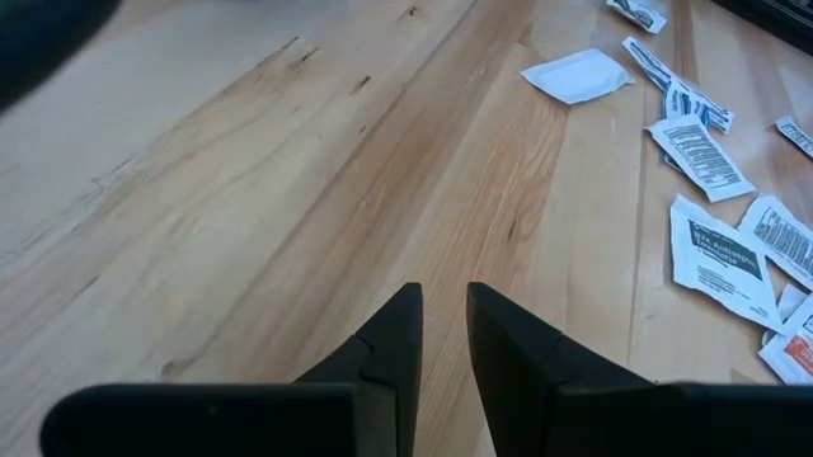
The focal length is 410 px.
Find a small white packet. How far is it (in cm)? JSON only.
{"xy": [681, 135], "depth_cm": 24.3}
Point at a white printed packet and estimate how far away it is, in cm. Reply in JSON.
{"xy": [718, 255], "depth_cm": 19.1}
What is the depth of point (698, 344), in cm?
16.0
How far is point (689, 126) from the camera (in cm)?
25.1
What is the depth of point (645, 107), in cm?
25.5
